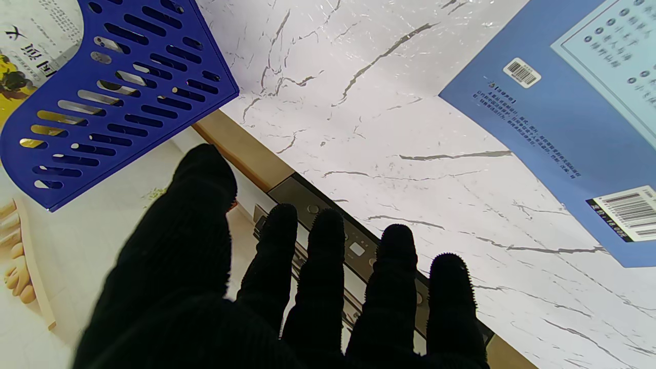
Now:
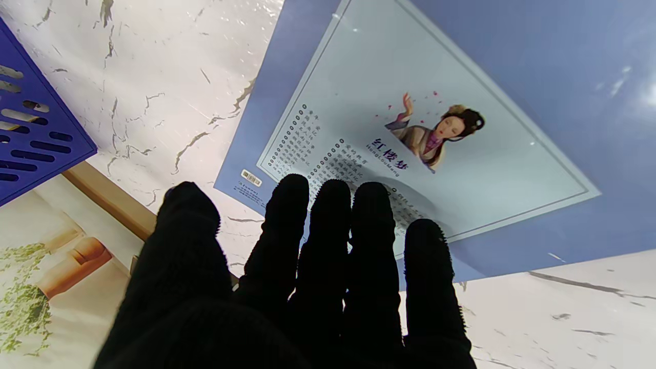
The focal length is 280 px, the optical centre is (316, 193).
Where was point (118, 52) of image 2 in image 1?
out of view
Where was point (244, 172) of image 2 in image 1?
[512, 64]
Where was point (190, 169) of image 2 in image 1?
[365, 94]
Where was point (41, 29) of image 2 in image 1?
out of view
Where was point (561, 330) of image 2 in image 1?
out of view
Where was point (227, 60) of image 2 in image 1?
out of view
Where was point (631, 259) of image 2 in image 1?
out of view
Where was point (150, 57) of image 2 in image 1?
out of view
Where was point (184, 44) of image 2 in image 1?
out of view
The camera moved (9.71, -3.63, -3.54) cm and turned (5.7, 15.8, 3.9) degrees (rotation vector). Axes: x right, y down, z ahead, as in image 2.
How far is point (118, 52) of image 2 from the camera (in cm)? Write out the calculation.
Match in image 1: out of view, so can't triangulate
Depth by eye ≈ 21.7 cm
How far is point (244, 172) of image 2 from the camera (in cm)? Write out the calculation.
Match in image 1: (512, 64)
Lens distortion: small
Corrected for the turn = (512, 64) rotated by (-5.7, -15.8, -3.9) degrees = (402, 102)
Shift in x = 402 − 244 = 158 px
Pixels from centre = 402 − 316 = 86 px
Depth = (focal length × move right − pixels from centre × move ahead) ÷ shift = (280 × 9.71 − 86 × (-3.54)) ÷ 158 = (2718.8 − (-304.44)) ÷ 158 = 3023.24 ÷ 158 = 19.1 cm
